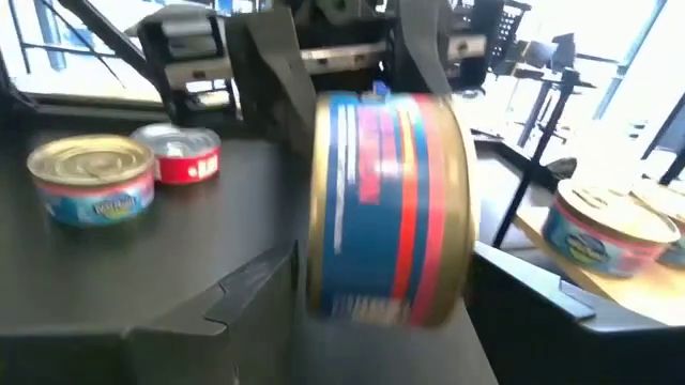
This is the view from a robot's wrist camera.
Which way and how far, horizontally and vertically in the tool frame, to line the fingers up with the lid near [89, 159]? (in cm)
Go 23.1 cm left and 2.0 cm down.
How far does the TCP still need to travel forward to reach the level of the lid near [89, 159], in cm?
About 18.6 cm, forward only.
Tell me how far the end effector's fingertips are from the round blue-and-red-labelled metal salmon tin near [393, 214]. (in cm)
It measures 2.3 cm.
